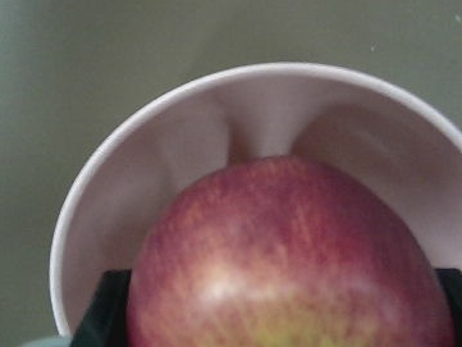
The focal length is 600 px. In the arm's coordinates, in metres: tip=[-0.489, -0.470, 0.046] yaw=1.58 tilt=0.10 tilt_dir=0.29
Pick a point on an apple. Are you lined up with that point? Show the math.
Apple: pixel (291, 330)
Spot straight below the gripper: (280, 298)
Offset right in the image ~ -0.001 m
Offset up in the image ~ 0.021 m, ignoring height (the point only appears below the landing spot because of the viewpoint)
Image right, in the arm's axes = (cos(yaw), sin(yaw)) = (cos(1.58), sin(1.58)) = (-0.009, 1.000)
Image up, in the arm's axes = (-sin(yaw), cos(yaw)) = (-1.000, -0.009)
Move = offset right * image right + offset up * image up = -0.001 * (-0.009, 1.000) + 0.021 * (-1.000, -0.009) = (-0.021, -0.001) m
Target = tip + move = (-0.489, -0.470) + (-0.021, -0.001) = (-0.510, -0.471) m
Distance to move = sqrt((-0.021)**2 + (-0.001)**2) = 0.021 m
Lined up (within 0.02 m)? 0.021 >= 0.02, so no
